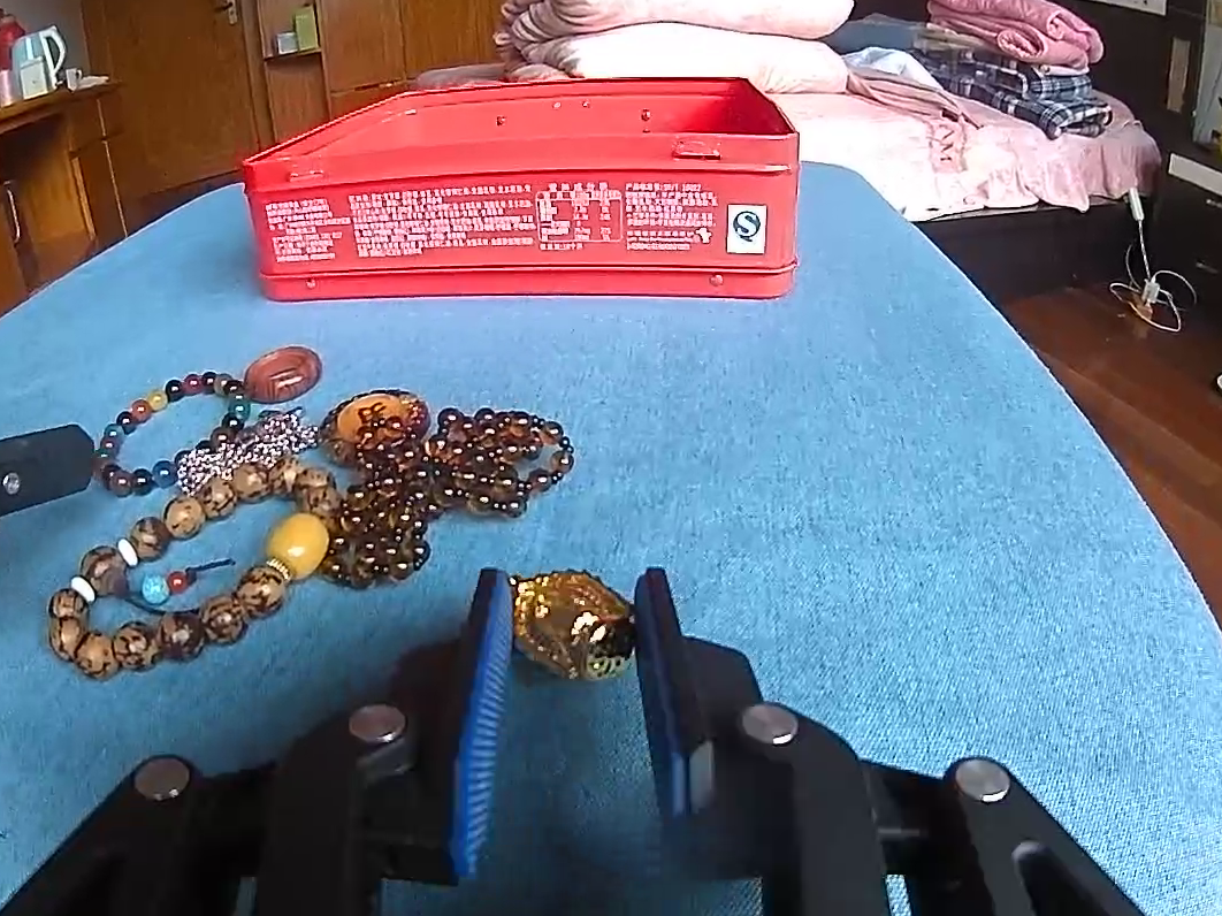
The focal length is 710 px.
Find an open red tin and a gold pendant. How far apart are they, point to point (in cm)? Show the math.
Open red tin: pixel (524, 219), depth ≈ 27.9 cm
Gold pendant: pixel (575, 626), depth ≈ 12.1 cm
Gap in the image plane ≈ 12.0 cm
Depth gap = 27.9 − 12.1 = 15.8 cm
Total distance = √(gap in the image plane² + depth gap²) = √(12.0² + 15.8²) = 19.8 cm
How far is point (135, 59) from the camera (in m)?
2.988
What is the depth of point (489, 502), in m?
0.168
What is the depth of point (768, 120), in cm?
34.2
